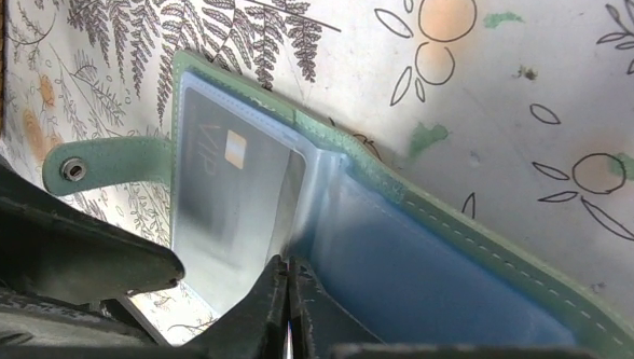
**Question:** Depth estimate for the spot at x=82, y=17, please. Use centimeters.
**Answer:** 20.9 cm

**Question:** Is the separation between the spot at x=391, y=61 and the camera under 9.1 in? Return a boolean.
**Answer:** true

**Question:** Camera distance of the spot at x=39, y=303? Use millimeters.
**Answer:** 127 mm

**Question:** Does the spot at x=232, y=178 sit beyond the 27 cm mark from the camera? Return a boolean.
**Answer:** false

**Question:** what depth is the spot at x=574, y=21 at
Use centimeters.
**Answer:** 8.5 cm

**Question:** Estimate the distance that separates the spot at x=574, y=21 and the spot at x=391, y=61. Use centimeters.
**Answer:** 3.8 cm

